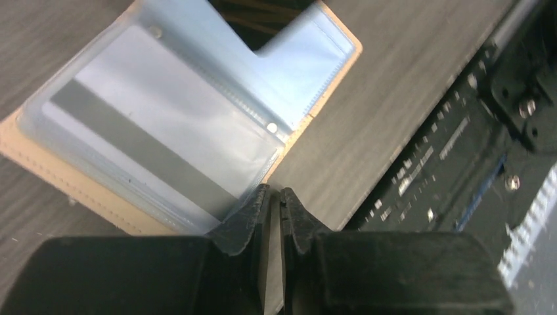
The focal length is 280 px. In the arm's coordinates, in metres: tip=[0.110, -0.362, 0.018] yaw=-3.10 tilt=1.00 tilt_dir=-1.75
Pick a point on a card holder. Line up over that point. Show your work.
Card holder: at (171, 113)
Where the gripper would land: (273, 193)
Error right in the image ≈ -0.052 m
Error up in the image ≈ 0.036 m
Image right, in the arm's axes = (cos(yaw), sin(yaw)) = (cos(-3.10), sin(-3.10)) = (-0.999, -0.042)
Image up, in the arm's axes = (-sin(yaw), cos(yaw)) = (0.042, -0.999)
Move = error right · image right + error up · image up = -0.052 · (-0.999, -0.042) + 0.036 · (0.042, -0.999) = (0.053, -0.034) m
Target = tip + move = (0.110, -0.362) + (0.053, -0.034) = (0.163, -0.396) m
Length of the move = √(0.053² + (-0.034)²) = 0.063 m
Lined up already (within 0.02 m)? 0.063 ≥ 0.02, so no
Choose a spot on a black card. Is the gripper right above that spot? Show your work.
Black card: at (258, 18)
Where the gripper would land: (273, 193)
Error right in the image ≈ -0.010 m
Error up in the image ≈ 0.092 m
Image right, in the arm's axes = (cos(yaw), sin(yaw)) = (cos(-3.10), sin(-3.10)) = (-0.999, -0.042)
Image up, in the arm's axes = (-sin(yaw), cos(yaw)) = (0.042, -0.999)
Move = error right · image right + error up · image up = -0.010 · (-0.999, -0.042) + 0.092 · (0.042, -0.999) = (0.014, -0.091) m
Target = tip + move = (0.110, -0.362) + (0.014, -0.091) = (0.124, -0.453) m
Length of the move = √(0.014² + (-0.091)²) = 0.092 m
Lined up (within 0.02 m)? 0.092 ≥ 0.02, so no
